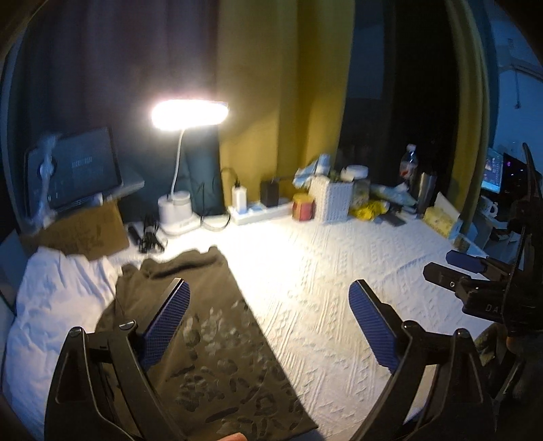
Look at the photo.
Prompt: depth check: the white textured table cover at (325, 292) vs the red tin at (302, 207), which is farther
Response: the red tin

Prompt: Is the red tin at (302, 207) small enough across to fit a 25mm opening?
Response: no

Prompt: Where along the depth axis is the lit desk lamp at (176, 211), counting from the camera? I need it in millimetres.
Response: roughly 490mm

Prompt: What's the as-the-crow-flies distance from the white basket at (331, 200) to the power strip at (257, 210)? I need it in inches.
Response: roughly 7.8in

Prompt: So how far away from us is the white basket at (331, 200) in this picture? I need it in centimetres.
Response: roughly 51.7cm

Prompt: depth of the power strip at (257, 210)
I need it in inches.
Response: roughly 21.9in

